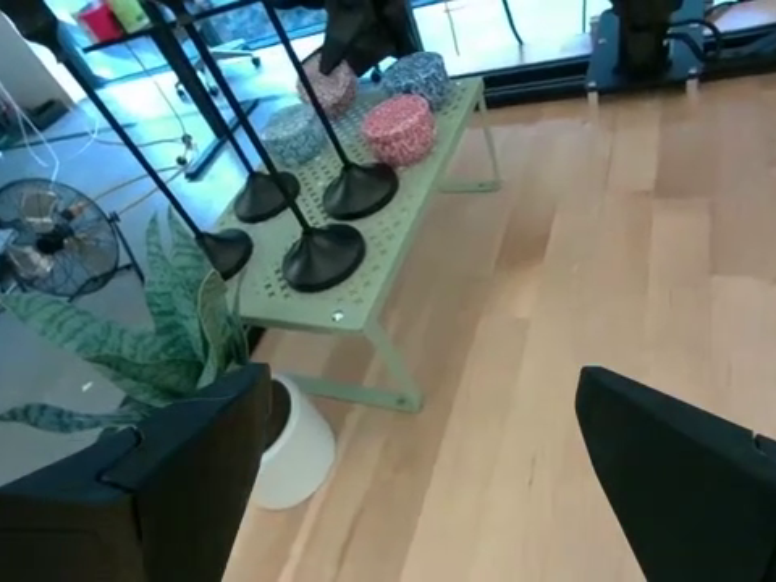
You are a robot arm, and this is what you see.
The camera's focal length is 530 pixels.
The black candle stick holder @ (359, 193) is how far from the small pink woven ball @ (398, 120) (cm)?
7.0 cm
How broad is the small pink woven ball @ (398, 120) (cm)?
5.9 cm
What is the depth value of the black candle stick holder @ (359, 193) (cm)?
44.1 cm
